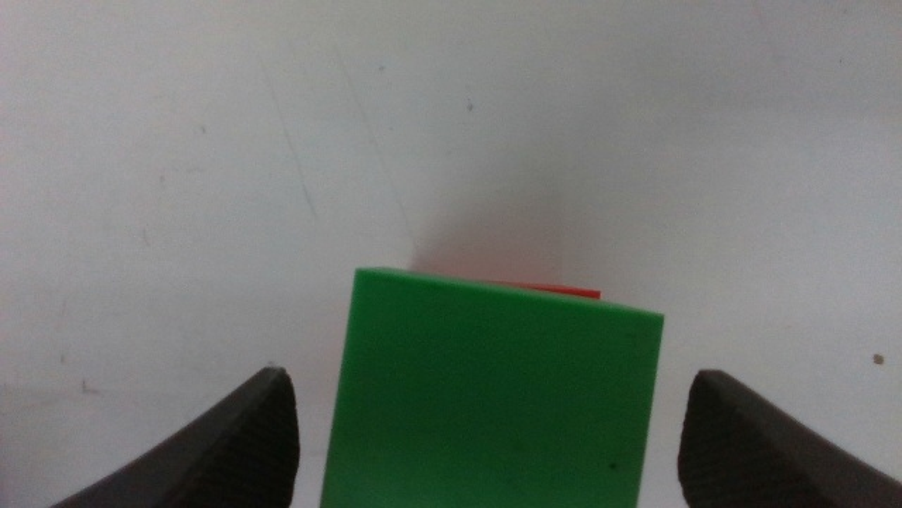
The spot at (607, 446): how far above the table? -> It's 9.4 centimetres up.
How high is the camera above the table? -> It's 19.1 centimetres up.
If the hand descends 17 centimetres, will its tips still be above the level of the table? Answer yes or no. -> No.
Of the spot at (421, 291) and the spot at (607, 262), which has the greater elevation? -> The spot at (421, 291) is higher.
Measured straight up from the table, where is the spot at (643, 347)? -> It's 9.2 centimetres up.
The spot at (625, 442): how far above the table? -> Its height is 9.3 centimetres.
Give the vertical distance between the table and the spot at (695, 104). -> Its height is 0.0 centimetres.
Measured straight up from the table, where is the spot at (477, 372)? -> It's 9.3 centimetres up.
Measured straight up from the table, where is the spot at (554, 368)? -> It's 9.3 centimetres up.
